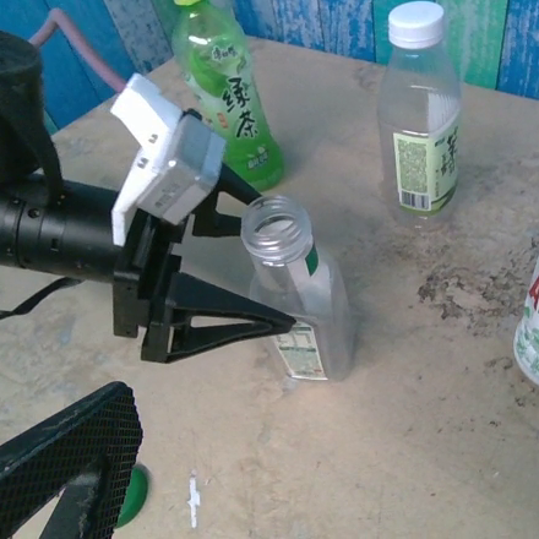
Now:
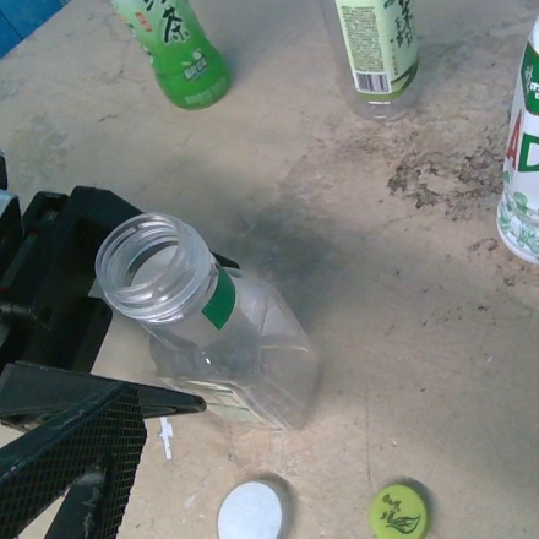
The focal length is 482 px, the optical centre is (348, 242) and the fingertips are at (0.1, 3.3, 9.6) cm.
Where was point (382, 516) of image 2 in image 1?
out of view
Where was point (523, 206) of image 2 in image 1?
out of view
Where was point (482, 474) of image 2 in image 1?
out of view
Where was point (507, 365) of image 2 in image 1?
[512, 482]
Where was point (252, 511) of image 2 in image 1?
out of view
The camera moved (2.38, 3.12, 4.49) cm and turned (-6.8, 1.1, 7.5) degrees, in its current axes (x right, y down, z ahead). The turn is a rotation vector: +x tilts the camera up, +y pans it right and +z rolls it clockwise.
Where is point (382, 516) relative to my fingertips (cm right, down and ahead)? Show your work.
In image 1: out of view, so can't triangulate
Depth ~ 24.5 cm
Right of the camera ~ 1.8 cm
Down from the camera ~ 14.1 cm
From the fingertips = (right, down, depth) - fingertips = (1.8, 14.1, 24.5) - (0.1, 3.3, 9.6) = (1.7, 10.8, 14.9) cm
Between the fingers? no
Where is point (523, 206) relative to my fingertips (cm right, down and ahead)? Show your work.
In image 1: out of view, so can't triangulate
Depth ~ 27.5 cm
Right of the camera = (x - centre x) * depth / focal length = (523 - 348) * 27.5 / 482 = 10.0 cm
Down from the camera = (y - centre y) * depth / focal length = (206 - 242) * 27.5 / 482 = -2.1 cm
From the fingertips = (right, down, depth) - fingertips = (10.0, -2.1, 27.5) - (0.1, 3.3, 9.6) = (9.9, -5.4, 17.9) cm
Between the fingers? no
